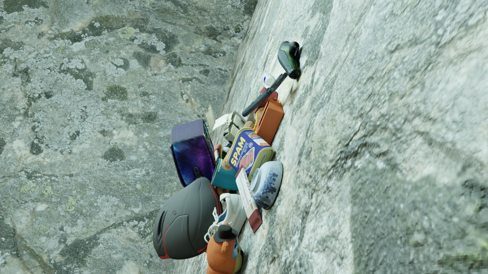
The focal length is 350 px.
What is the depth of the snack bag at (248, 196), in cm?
83.5
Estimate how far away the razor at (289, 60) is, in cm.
90.8
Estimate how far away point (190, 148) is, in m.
1.119
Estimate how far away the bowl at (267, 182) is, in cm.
77.8
